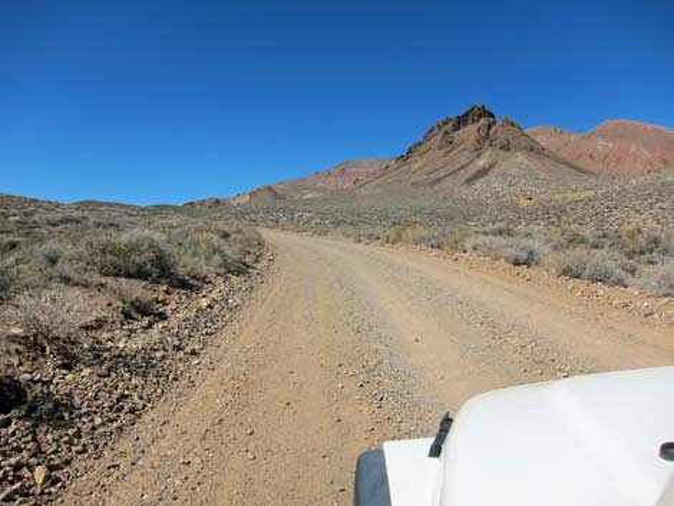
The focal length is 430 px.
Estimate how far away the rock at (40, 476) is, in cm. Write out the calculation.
Endpoints: (40, 465), (40, 485)
Actual size ≈ 15.0 cm
Size in the image = 485 - 465 = 20 px
Distance = focal length * actual size / size in the image = 430 * 15.0 / 20 = 322.5 cm
